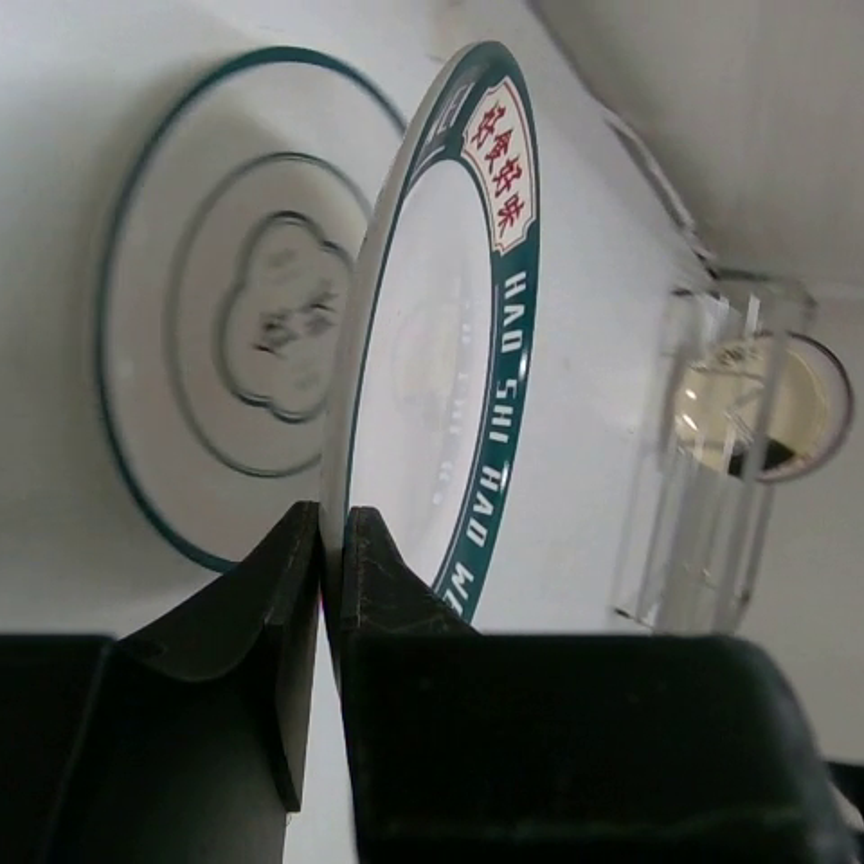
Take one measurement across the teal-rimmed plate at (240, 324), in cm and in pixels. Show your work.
True span ≈ 17.2 cm
Edges: (169, 540), (290, 49)
Span in the image = √((290 − 169)² + (540 − 49)²) = 506 px
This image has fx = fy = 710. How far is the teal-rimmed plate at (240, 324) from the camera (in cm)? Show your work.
Distance = focal length × true span / span in the image = 710 × 17.2 / 506 = 24.1 cm
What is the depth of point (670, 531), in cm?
95.3
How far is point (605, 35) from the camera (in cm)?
42.5
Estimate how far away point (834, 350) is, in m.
0.97
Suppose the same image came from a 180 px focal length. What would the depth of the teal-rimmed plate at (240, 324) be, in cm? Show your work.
Distance = focal length × true span / span in the image = 180 × 17.2 / 506 = 6.1 cm
